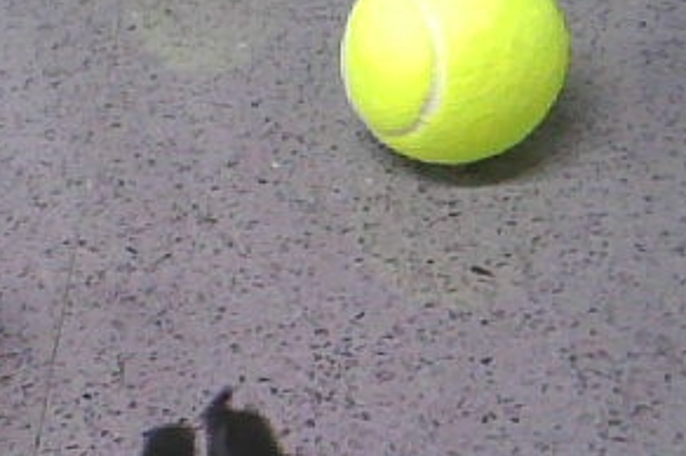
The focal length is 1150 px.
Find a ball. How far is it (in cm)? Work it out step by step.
Location: (459, 41)
Endpoints: (341, 54), (569, 54)
Size in the image = 569 - 341 = 228 px
Real size ~ 6.7 cm
Distance = focal length * real size / size in the image = 1150 * 6.7 / 228 = 33.8 cm
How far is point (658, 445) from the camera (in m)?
0.280
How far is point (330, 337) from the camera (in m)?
0.320
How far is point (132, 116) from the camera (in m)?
0.413
